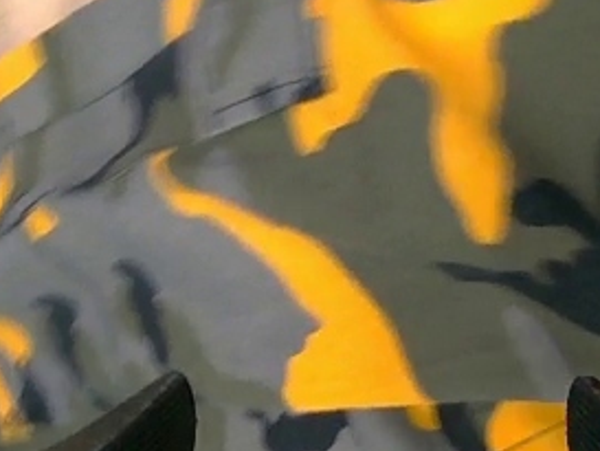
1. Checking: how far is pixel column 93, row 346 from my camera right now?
16.3in
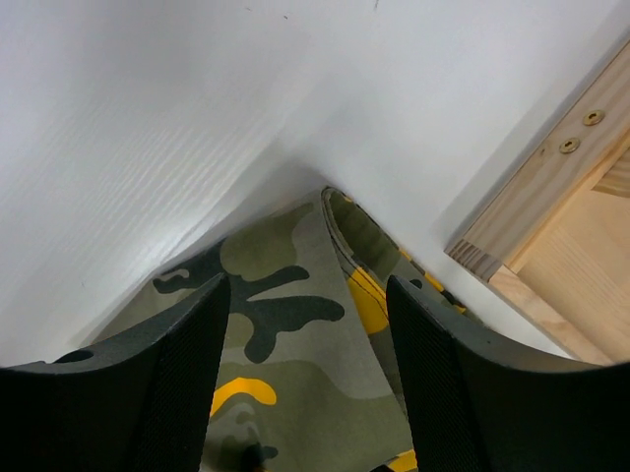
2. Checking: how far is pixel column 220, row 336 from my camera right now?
5.4in
